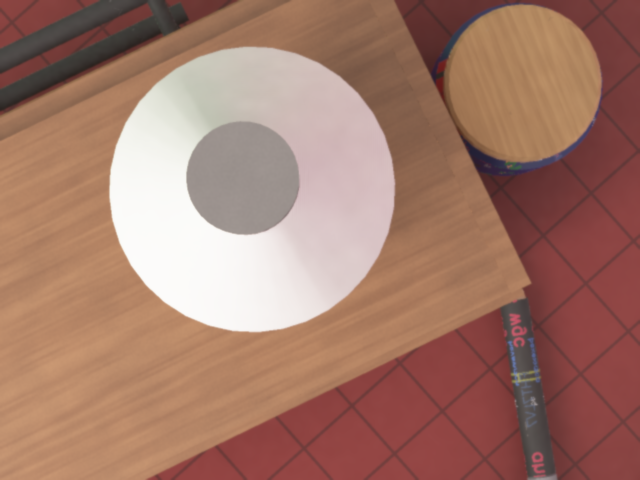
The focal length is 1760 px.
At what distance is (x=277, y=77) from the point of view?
525mm

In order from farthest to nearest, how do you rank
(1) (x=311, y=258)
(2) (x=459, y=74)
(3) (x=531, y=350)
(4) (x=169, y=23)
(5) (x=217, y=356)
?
1. (3) (x=531, y=350)
2. (2) (x=459, y=74)
3. (4) (x=169, y=23)
4. (5) (x=217, y=356)
5. (1) (x=311, y=258)

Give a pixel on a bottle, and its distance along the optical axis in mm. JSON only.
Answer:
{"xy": [252, 189], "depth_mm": 466}

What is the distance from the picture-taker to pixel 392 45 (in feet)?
2.549

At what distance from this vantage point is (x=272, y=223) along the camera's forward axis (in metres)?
0.466

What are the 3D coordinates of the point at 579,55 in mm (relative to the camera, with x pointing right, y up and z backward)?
(133, 94, -902)

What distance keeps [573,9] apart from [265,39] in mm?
284

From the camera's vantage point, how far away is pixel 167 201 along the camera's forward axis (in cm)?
50.6

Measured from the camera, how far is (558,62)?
2.961ft

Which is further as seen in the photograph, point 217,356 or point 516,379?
point 516,379

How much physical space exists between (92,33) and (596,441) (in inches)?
14.48

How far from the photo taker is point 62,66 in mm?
936

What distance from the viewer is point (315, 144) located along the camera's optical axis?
504mm

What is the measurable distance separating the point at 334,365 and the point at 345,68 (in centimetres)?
13.1

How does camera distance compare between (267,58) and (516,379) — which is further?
(516,379)

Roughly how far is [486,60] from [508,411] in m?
0.214

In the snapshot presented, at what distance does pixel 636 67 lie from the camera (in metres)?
1.002

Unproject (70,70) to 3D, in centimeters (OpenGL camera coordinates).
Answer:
(-13.3, 9.0, -93.7)
